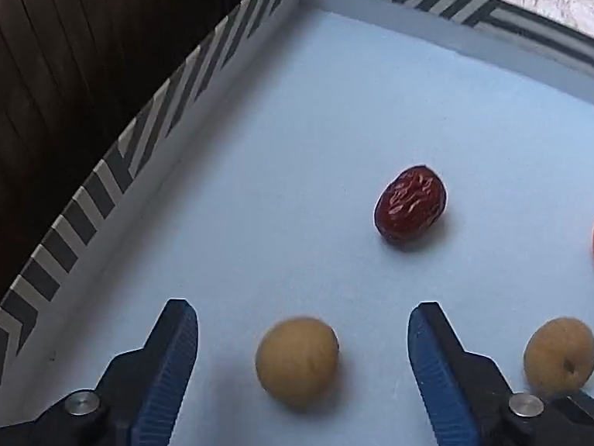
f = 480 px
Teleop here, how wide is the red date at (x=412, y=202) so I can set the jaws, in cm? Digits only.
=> 2.7
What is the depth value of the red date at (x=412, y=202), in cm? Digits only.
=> 15.1
